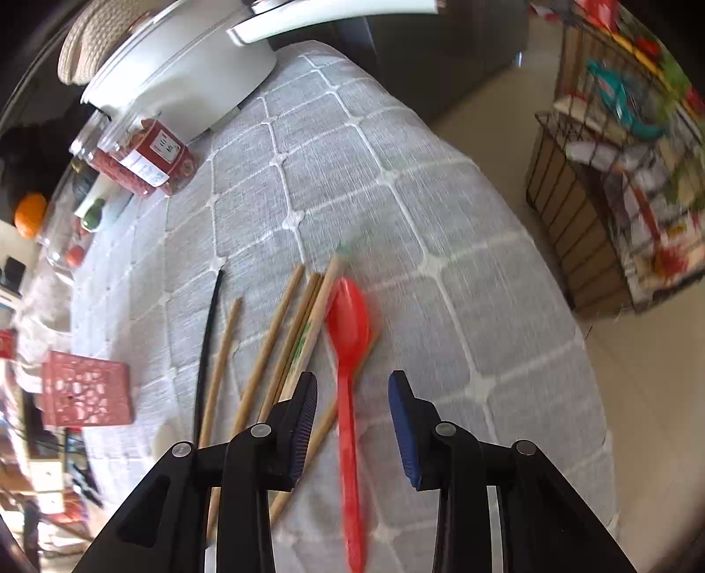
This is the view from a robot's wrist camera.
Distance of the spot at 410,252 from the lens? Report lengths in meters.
0.15 m.
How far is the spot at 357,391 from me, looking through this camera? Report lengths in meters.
0.14 m.
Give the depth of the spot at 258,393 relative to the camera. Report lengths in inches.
6 in.
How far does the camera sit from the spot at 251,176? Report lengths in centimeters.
20 cm.
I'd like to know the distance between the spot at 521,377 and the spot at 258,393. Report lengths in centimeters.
15 cm.
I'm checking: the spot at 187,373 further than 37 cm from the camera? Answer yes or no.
No.
